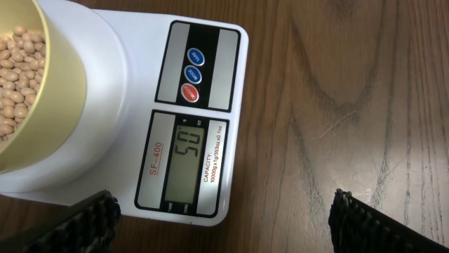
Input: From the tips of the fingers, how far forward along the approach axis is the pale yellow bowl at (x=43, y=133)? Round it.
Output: about 3 cm
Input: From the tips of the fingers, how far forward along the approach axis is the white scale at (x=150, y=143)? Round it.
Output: about 7 cm
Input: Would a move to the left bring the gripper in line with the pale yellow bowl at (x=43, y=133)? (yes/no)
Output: yes
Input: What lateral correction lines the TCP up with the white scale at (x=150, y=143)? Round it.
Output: left by 5 cm
